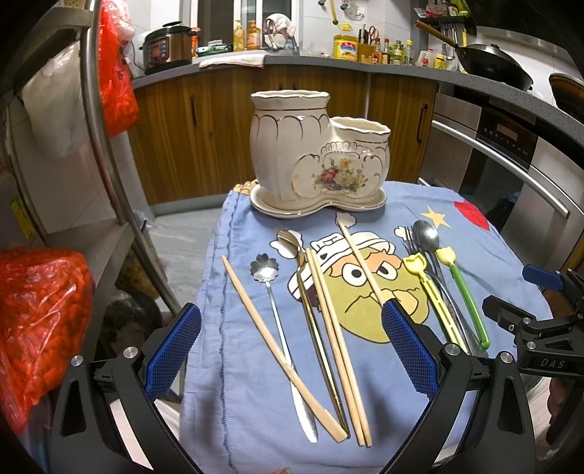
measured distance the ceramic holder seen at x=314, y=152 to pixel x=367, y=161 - 0.063 meters.
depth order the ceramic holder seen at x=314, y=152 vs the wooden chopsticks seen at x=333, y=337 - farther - The ceramic holder.
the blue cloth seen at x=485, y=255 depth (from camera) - 0.233 meters.
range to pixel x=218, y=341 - 0.157 meters.
